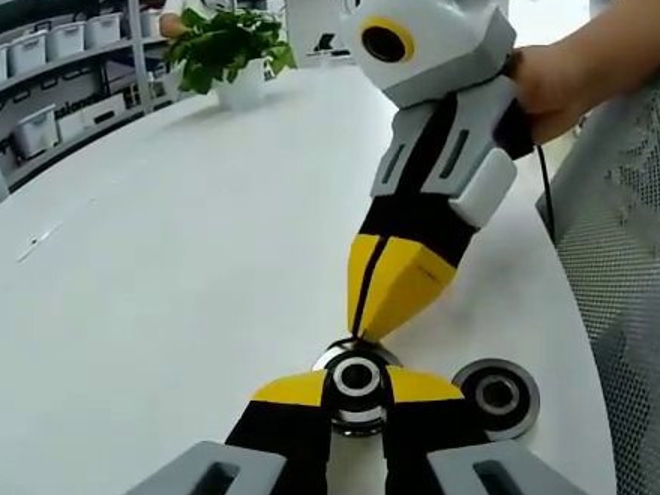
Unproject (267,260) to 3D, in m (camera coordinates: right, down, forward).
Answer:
(-0.046, 0.010, 0.232)

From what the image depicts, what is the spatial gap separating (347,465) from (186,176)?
1.309ft

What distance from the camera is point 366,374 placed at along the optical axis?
0.131 meters

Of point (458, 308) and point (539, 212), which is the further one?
point (539, 212)

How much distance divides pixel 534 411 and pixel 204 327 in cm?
18.2

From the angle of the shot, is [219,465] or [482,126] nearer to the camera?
[219,465]

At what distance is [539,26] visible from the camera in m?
3.546

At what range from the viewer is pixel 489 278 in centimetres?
18.9

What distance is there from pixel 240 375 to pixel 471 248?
0.176m

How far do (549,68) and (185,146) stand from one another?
58.2 cm

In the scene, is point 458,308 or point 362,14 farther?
point 458,308

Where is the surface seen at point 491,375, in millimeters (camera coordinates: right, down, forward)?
(67, 57, 116)

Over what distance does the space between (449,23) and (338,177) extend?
237mm

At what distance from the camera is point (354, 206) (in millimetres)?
283

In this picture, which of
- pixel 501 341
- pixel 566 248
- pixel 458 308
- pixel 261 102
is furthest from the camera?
pixel 261 102

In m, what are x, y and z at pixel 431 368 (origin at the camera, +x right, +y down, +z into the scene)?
(0.049, 0.061, 0.144)

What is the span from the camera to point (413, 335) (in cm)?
16.3

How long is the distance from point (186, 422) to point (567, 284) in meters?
0.244

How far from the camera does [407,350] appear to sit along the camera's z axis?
6.15 inches

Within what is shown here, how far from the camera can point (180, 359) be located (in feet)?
0.537

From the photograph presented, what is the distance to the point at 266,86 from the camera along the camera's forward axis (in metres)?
1.153

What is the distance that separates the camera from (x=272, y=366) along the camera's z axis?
0.514 ft

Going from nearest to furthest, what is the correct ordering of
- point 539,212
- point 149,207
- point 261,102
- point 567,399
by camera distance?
point 567,399
point 539,212
point 149,207
point 261,102
